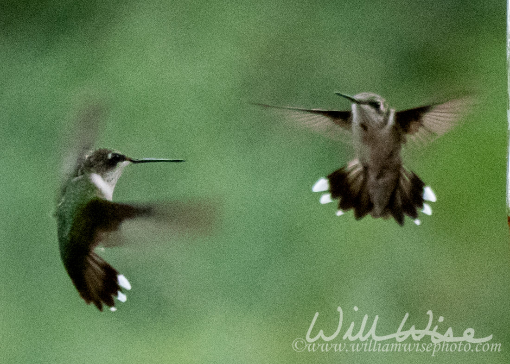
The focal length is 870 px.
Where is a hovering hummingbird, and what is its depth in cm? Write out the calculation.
Position in the image: (379, 154)
Edge pixels: (315, 184), (460, 118)
Size in pixels = √((460 - 315)² + (184 - 118)²) = 159 px
Physical size ≈ 5.9 cm
Depth = focal length · physical size / size in pixels = 870 · 5.9 / 159 = 32.3 cm
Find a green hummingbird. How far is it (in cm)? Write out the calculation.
Position in the image: (106, 214)
Edge pixels: (91, 104), (123, 301)
Size in pixels = √((123 - 91)² + (301 - 104)²) = 200 px
Physical size ≈ 7.3 cm
Depth = focal length · physical size / size in pixels = 870 · 7.3 / 200 = 31.8 cm
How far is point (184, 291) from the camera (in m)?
0.324
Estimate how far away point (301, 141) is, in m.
0.322
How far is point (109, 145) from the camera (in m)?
0.323
